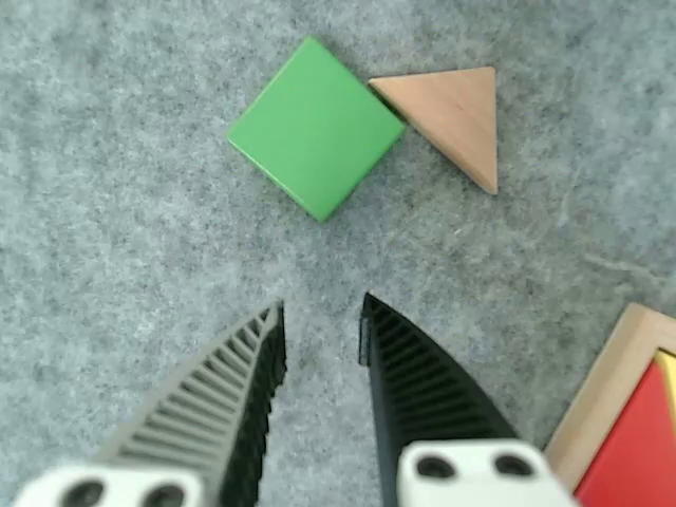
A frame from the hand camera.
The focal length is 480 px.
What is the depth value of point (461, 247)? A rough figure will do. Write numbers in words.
fifteen centimetres
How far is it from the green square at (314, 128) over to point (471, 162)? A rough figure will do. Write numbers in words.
four centimetres
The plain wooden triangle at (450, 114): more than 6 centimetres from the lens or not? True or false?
true
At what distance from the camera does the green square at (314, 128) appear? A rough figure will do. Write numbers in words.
thirteen centimetres
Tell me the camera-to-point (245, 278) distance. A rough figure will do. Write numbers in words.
fourteen centimetres
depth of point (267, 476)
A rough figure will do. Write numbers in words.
sixteen centimetres
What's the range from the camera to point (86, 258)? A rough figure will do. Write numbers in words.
fourteen centimetres
